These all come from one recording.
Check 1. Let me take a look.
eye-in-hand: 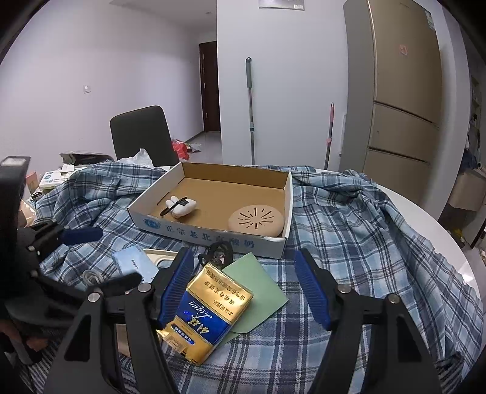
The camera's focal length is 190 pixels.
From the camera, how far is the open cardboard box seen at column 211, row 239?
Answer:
approximately 0.235 m
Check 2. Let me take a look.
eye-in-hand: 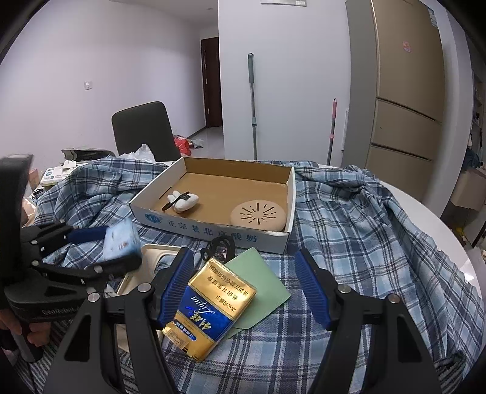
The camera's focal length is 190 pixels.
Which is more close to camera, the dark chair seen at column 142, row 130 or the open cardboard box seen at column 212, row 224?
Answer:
the open cardboard box
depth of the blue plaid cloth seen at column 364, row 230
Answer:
approximately 0.241 m
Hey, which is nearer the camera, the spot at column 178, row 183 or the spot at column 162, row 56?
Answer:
the spot at column 178, row 183
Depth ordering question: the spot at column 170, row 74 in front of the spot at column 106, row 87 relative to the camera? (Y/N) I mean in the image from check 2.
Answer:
N
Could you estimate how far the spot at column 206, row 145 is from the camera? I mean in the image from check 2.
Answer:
approximately 3.015 m
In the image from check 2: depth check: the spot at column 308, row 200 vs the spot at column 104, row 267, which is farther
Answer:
the spot at column 308, row 200
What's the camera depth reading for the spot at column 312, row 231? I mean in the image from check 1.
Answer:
approximately 0.271 m
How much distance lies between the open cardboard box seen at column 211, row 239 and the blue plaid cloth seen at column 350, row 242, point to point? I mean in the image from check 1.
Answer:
approximately 0.203 m
